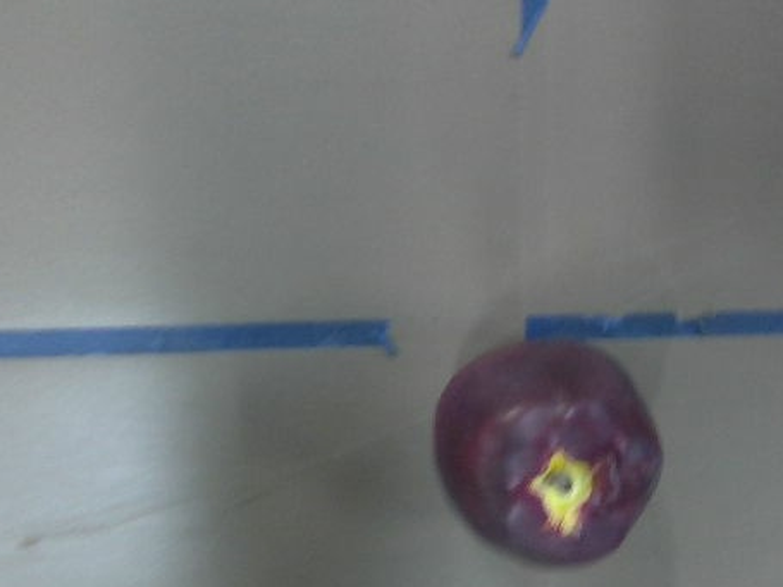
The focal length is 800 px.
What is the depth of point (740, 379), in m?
0.34
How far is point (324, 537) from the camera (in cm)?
32.7
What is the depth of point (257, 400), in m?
0.31
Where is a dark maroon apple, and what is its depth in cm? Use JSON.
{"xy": [546, 443], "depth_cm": 26.2}
